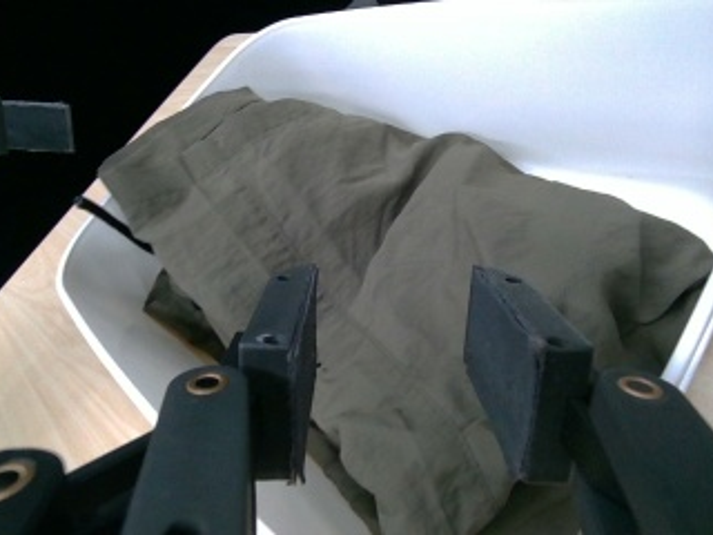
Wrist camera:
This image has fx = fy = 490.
> Not the pixel distance, the real one: how far is the spot at pixel (506, 388) from the cloth at (375, 190)?
~16.9 cm
> Not the pixel distance, the real one: how far is the spot at pixel (649, 306) from the spot at pixel (391, 230)?
~11.4 cm
> Not the pixel distance, the real one: how far is the spot at pixel (500, 203) from the spot at pixel (297, 313)?
~13.0 cm
> Not the pixel distance, the real one: how far is the spot at pixel (321, 23) from the spot at pixel (642, 50)?
~16.4 cm
> Which is more close to camera, the spot at pixel (297, 313) or the cloth at (375, 190)?
The spot at pixel (297, 313) is nearer.
> Is the spot at pixel (649, 306) more distant from the camera than 8 cm?
yep
